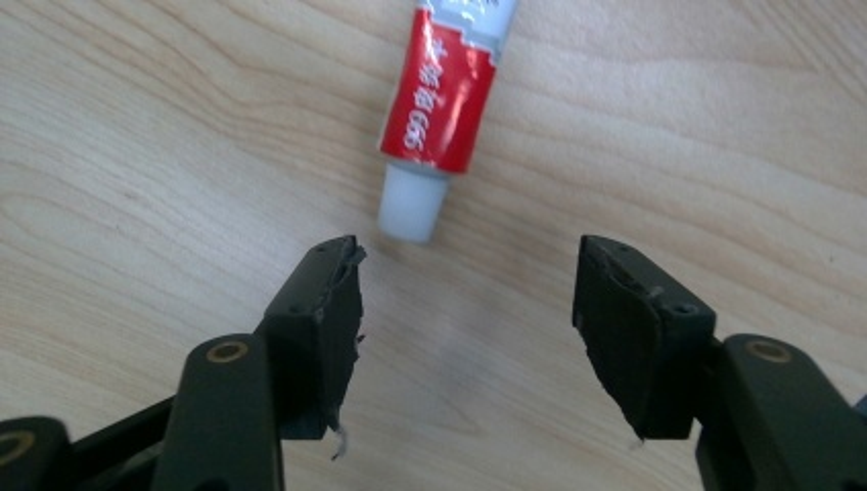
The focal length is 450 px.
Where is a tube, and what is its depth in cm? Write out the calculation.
Pixel: (440, 101)
Opposite edges: (394, 101), (480, 126)
Size in the image = √((480 - 394)² + (126 - 101)²) = 90 px
Physical size ≈ 1.9 cm
Depth = focal length × physical size / size in the image = 450 × 1.9 / 90 = 9.5 cm
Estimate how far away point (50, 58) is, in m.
0.106
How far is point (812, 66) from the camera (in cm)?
11.0
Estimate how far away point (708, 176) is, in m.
0.119
